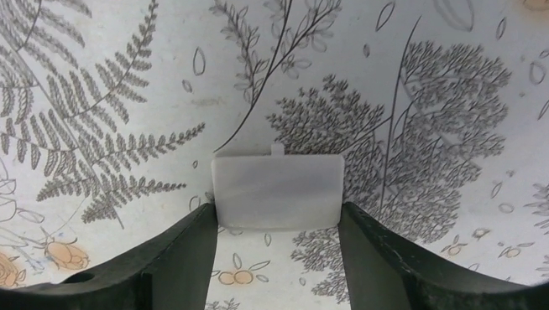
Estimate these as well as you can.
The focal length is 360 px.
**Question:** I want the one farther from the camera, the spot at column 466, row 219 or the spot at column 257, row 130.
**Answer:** the spot at column 466, row 219

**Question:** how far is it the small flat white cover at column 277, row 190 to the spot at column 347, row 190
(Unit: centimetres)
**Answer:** approx. 2.9 centimeters

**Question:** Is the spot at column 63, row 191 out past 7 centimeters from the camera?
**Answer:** yes

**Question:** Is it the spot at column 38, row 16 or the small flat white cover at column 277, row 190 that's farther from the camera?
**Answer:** the small flat white cover at column 277, row 190

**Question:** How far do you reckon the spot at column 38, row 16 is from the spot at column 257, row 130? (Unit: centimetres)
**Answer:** approx. 7.6 centimeters

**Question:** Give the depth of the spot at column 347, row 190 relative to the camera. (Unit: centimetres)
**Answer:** approx. 14.5 centimeters

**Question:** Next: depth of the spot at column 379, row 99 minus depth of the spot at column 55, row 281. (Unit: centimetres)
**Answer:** approx. -4.9 centimeters

